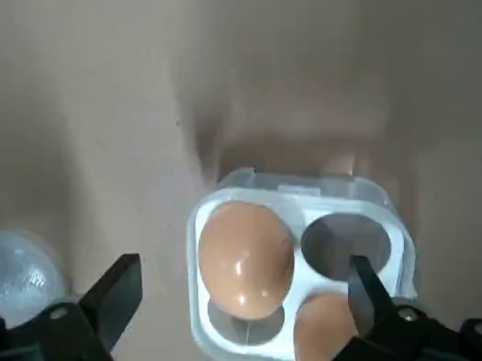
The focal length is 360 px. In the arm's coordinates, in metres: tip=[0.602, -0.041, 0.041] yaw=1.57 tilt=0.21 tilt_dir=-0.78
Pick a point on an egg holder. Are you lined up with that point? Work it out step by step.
Egg holder: pixel (291, 191)
Going straight down, the gripper lands at: (247, 261)
Offset right in the image ≈ 0.017 m
Offset up in the image ≈ 0.026 m
Image right, in the arm's axes = (cos(yaw), sin(yaw)) = (cos(1.57), sin(1.57)) = (0.001, 1.000)
Image up, in the arm's axes = (-sin(yaw), cos(yaw)) = (-1.000, 0.001)
Move = offset right * image right + offset up * image up = 0.017 * (0.001, 1.000) + 0.026 * (-1.000, 0.001) = (-0.026, 0.017) m
Target = tip + move = (0.602, -0.041) + (-0.026, 0.017) = (0.576, -0.024) m
Length of the move = sqrt((-0.026)^2 + 0.017^2) = 0.031 m
Lined up (within 0.02 m)? 0.031 >= 0.02, so no
